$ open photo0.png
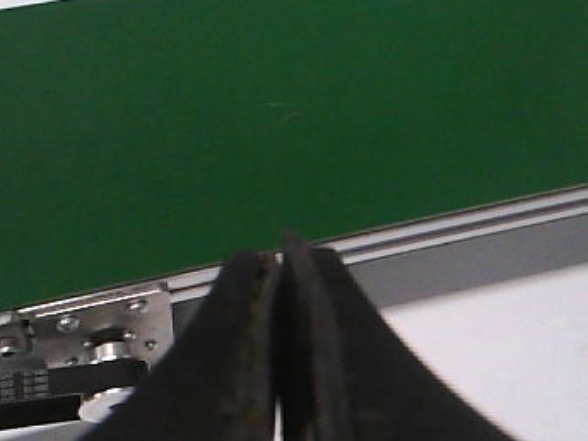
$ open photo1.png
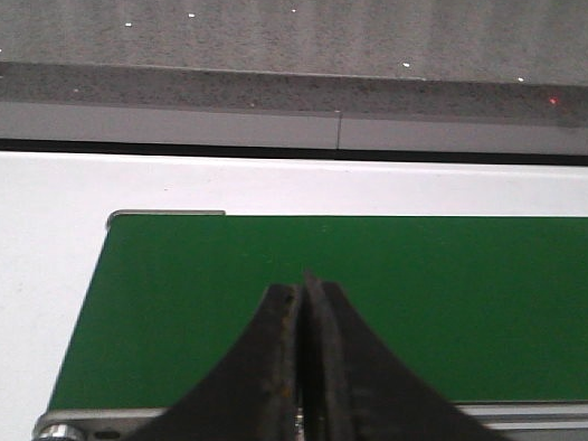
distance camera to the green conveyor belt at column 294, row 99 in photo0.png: 35.1 centimeters
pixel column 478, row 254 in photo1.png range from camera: 36.6 centimeters
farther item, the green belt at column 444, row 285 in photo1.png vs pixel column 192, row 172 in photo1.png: Pixel column 192, row 172 in photo1.png
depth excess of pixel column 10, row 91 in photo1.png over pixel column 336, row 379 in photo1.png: 44.5 centimeters
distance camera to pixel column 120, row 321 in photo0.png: 31.8 centimeters
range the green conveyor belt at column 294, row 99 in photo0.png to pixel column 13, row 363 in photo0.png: 14.9 centimeters
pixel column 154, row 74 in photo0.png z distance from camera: 35.5 centimeters
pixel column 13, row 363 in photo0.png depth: 31.4 centimeters
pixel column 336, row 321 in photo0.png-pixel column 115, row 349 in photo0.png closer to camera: Pixel column 336, row 321 in photo0.png
